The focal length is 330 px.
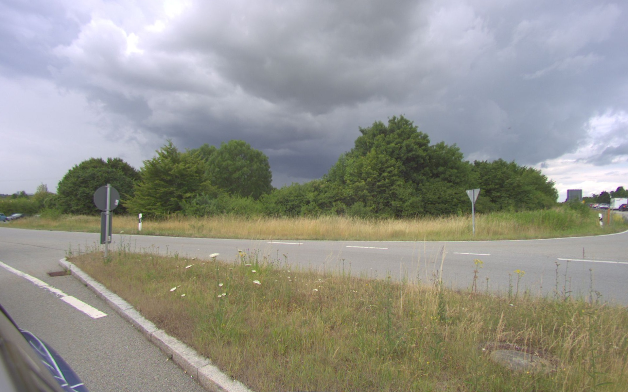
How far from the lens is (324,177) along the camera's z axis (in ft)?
108

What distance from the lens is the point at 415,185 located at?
28455mm

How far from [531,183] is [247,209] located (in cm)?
3042

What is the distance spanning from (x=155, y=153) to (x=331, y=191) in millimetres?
14672

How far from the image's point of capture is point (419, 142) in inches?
1172

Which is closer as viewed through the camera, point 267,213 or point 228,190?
point 267,213

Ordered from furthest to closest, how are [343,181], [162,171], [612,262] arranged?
[343,181] > [162,171] > [612,262]

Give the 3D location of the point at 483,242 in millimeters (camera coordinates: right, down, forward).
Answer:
(6963, 1843, 12994)

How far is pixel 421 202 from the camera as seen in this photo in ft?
90.5

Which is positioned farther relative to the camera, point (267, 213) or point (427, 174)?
point (427, 174)

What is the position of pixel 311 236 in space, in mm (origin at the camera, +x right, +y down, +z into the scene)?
(141, 2001, 16028)

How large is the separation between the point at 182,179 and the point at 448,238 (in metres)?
20.6

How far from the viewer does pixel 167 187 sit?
25.9m

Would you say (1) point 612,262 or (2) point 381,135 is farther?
(2) point 381,135

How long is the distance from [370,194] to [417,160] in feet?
17.9

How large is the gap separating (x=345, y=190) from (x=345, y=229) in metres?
11.4

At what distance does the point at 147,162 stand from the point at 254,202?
9035 millimetres

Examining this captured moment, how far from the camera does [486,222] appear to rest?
1997 cm

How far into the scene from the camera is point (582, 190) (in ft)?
177

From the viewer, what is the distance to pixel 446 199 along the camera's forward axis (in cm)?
2733

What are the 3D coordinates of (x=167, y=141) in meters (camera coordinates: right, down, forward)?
(-11.52, -4.26, 26.56)

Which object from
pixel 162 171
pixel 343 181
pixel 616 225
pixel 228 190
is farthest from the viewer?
pixel 228 190

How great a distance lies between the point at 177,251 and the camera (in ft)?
33.0
